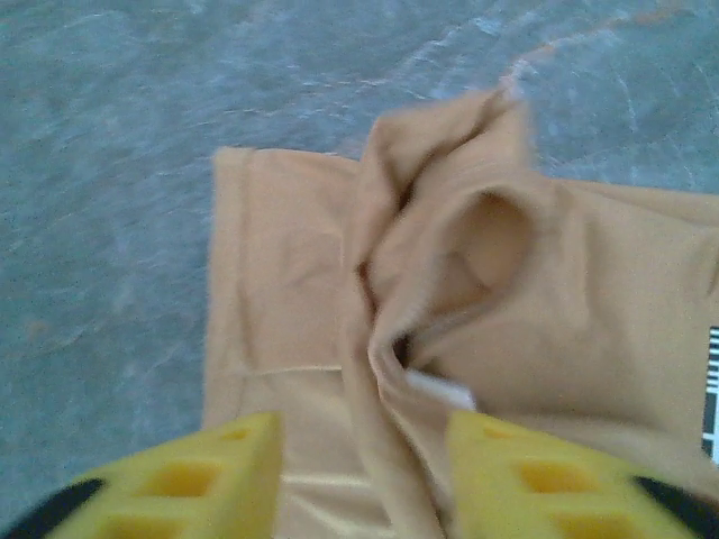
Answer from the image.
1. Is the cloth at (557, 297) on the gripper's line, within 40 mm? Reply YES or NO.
NO.
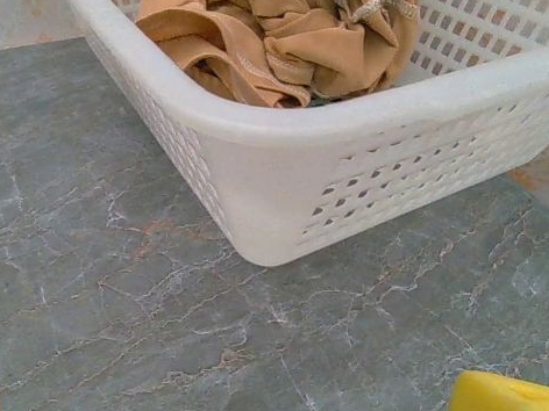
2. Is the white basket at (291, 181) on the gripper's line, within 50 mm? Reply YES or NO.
YES.
